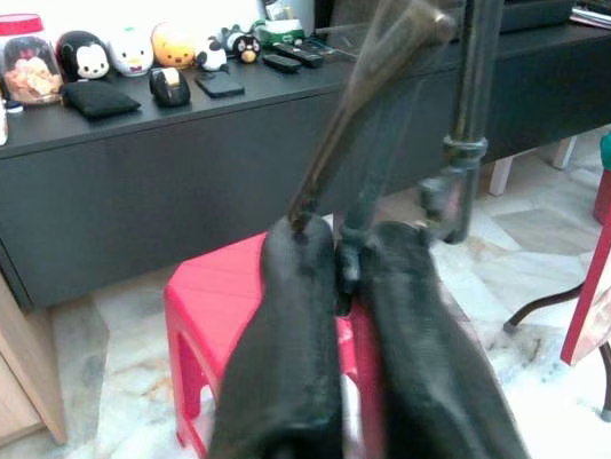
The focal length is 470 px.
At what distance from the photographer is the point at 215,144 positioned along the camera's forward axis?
3.035ft

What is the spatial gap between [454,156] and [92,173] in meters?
0.854

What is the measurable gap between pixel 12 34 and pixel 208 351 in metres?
0.720

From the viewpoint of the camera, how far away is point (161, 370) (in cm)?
105.0

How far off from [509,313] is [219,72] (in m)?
0.930

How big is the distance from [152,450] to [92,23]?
3.099ft

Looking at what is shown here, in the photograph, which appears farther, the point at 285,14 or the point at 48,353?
the point at 285,14

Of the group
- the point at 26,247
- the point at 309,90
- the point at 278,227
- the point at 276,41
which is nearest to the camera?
the point at 278,227

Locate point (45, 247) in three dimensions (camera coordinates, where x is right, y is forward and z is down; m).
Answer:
(-0.485, 0.853, 0.034)

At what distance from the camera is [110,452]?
89.0cm

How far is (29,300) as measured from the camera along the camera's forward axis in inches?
34.84

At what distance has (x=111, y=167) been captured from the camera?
845mm

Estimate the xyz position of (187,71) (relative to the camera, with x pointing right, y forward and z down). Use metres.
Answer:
(-0.281, 1.085, -0.374)

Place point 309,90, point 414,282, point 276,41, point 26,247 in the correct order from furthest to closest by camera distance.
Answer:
point 276,41 → point 309,90 → point 26,247 → point 414,282

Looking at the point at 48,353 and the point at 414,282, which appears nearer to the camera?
the point at 414,282

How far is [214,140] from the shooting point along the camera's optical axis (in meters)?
0.918

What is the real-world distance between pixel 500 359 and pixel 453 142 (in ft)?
3.624

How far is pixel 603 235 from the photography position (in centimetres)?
64.8

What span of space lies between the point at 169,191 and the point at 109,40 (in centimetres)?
40.5

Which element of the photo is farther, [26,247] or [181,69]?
[181,69]

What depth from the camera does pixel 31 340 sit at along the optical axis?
0.888 meters

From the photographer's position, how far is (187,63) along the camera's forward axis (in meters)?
1.103

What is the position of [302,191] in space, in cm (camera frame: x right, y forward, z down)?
(-0.1, 9.5, -0.8)
